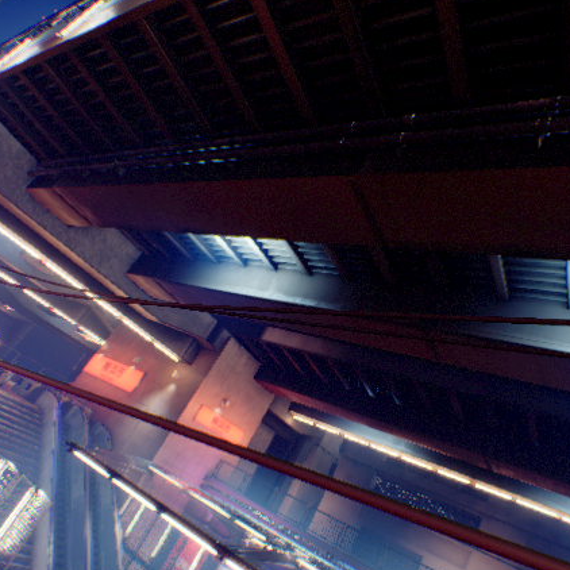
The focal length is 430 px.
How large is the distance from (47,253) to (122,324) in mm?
14562

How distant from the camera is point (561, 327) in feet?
32.6

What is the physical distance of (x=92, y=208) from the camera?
17.9 meters

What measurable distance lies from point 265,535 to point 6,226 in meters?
17.3

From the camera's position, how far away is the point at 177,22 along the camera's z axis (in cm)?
1056

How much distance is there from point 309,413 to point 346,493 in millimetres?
32278

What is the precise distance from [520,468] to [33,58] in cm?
2355

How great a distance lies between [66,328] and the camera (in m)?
57.1

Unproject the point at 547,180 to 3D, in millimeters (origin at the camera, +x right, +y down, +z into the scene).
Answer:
(4106, -1625, 6459)

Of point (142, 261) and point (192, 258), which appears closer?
point (192, 258)

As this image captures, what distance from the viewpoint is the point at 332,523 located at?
136 ft

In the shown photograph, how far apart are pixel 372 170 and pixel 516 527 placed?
38.1 metres

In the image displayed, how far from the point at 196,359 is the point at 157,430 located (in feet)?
15.9

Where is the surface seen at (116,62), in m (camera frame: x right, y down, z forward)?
(-4.21, -5.63, 12.41)

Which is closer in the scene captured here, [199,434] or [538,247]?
[199,434]

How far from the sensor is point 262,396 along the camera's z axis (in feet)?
101

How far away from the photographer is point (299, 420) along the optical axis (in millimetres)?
34591

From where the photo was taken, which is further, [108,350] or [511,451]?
[108,350]

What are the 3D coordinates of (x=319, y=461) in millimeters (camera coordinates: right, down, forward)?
(4053, 20377, 47902)

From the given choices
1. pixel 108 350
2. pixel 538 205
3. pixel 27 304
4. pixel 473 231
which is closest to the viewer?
pixel 538 205

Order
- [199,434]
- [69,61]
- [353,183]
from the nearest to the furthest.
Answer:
[199,434] → [353,183] → [69,61]

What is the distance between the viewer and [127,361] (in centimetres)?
3217

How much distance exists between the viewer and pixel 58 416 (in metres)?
24.5
